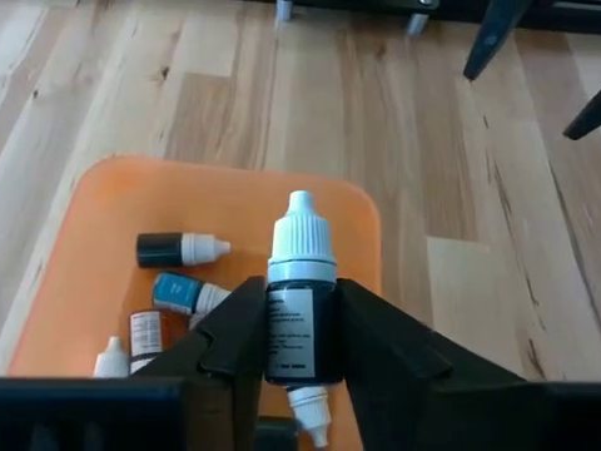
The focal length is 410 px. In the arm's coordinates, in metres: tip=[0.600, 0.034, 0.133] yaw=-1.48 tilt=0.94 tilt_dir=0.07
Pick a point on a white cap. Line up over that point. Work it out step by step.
White cap: pixel (302, 238)
Spot straight below the gripper: (306, 299)
Error right in the image ≈ -0.002 m
Error up in the image ≈ 0.008 m
Image right, in the arm's axes = (cos(yaw), sin(yaw)) = (cos(-1.48), sin(-1.48)) = (0.091, -0.996)
Image up, in the arm's axes = (-sin(yaw), cos(yaw)) = (0.996, 0.091)
Move = error right * image right + error up * image up = -0.002 * (0.091, -0.996) + 0.008 * (0.996, 0.091) = (0.008, 0.003) m
Goal = tip + move = (0.600, 0.034) + (0.008, 0.003) = (0.608, 0.037) m
Distance to move = sqrt(0.008^2 + 0.003^2) = 0.009 m
Lined up already (within 0.02 m)? 0.009 < 0.02, so yes
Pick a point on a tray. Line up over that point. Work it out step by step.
Tray: pixel (117, 238)
Spot straight below the gripper: (306, 299)
Error right in the image ≈ -0.094 m
Error up in the image ≈ 0.079 m
Image right, in the arm's axes = (cos(yaw), sin(yaw)) = (cos(-1.48), sin(-1.48)) = (0.091, -0.996)
Image up, in the arm's axes = (-sin(yaw), cos(yaw)) = (0.996, 0.091)
Move = error right * image right + error up * image up = -0.094 * (0.091, -0.996) + 0.079 * (0.996, 0.091) = (0.070, 0.101) m
Goal = tip + move = (0.600, 0.034) + (0.070, 0.101) = (0.670, 0.135) m
Distance to move = sqrt(0.070^2 + 0.101^2) = 0.123 m
Lined up already (within 0.02 m)? 0.123 >= 0.02, so no
